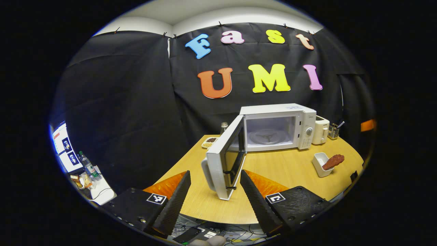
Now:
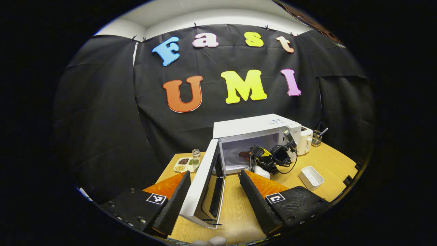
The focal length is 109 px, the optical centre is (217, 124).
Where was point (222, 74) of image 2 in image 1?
[249, 67]
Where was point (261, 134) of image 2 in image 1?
[280, 115]
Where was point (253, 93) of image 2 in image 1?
[277, 85]
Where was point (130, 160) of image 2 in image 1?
[162, 138]
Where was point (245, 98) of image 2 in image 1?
[270, 89]
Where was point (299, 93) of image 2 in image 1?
[320, 87]
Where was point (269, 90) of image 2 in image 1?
[292, 83]
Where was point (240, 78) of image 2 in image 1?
[266, 70]
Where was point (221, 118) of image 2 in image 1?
[248, 104]
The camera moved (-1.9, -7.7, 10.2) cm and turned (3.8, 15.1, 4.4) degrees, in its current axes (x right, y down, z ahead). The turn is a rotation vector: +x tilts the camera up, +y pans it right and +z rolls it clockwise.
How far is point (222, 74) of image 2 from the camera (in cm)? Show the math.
In image 1: (249, 67)
Lens distortion: too large to triangulate
Depth by eye ≈ 74.9 cm
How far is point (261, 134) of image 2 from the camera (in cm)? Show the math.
In image 1: (280, 115)
Lens distortion: too large to triangulate
Depth by eye ≈ 39.7 cm
